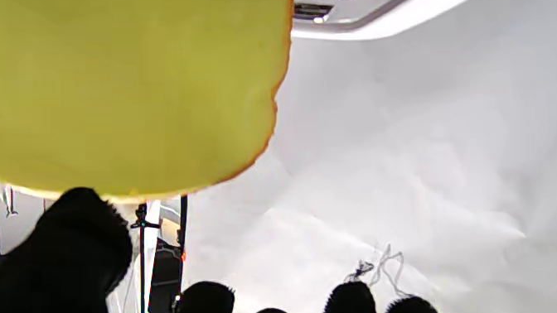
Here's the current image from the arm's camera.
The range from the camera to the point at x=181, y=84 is 13.2 centimetres.
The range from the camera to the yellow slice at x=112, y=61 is 12.8 centimetres.
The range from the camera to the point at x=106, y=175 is 13.0 centimetres.
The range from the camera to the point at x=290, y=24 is 13.9 centimetres.
